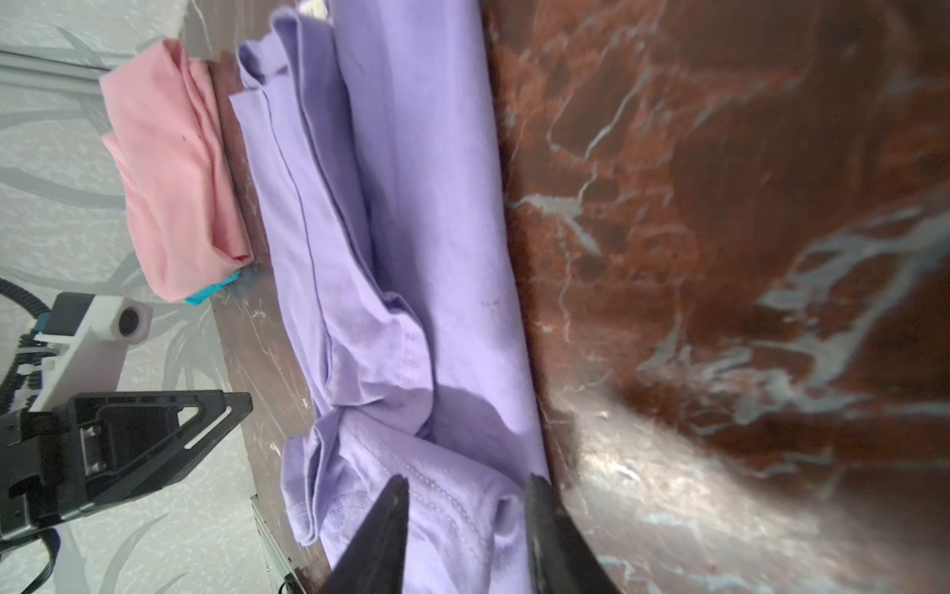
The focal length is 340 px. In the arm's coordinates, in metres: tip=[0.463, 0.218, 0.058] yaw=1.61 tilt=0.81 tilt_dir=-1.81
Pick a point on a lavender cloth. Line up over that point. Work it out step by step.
Lavender cloth: pixel (377, 182)
Going straight down, the gripper lands at: (536, 425)
Error right in the image ≈ -0.079 m
Error up in the image ≈ 0.080 m
Image right, in the arm's axes = (cos(yaw), sin(yaw)) = (cos(1.61), sin(1.61)) = (-0.039, 0.999)
Image up, in the arm's axes = (-sin(yaw), cos(yaw)) = (-0.999, -0.039)
Move = error right · image right + error up · image up = -0.079 · (-0.039, 0.999) + 0.080 · (-0.999, -0.039) = (-0.077, -0.082) m
Target = tip + move = (0.463, 0.218) + (-0.077, -0.082) = (0.386, 0.136) m
Distance to move = √((-0.077)² + (-0.082)²) = 0.112 m
Lined up before moving (within 0.02 m)? 0.112 ≥ 0.02, so no
